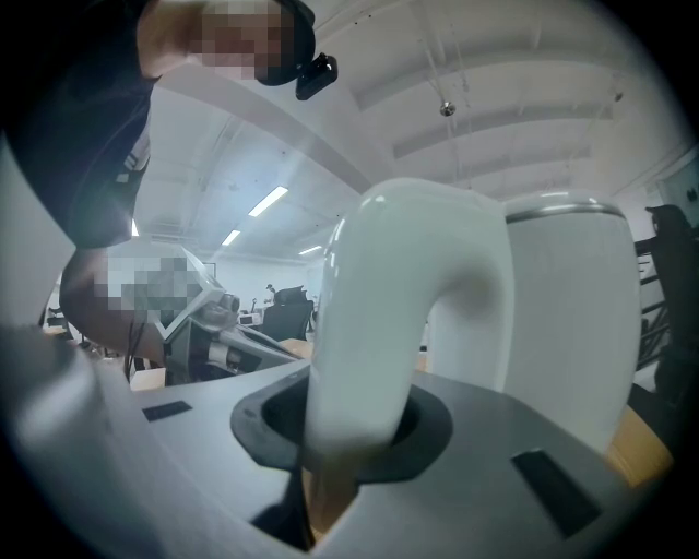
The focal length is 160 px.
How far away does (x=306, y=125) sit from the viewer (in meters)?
0.943
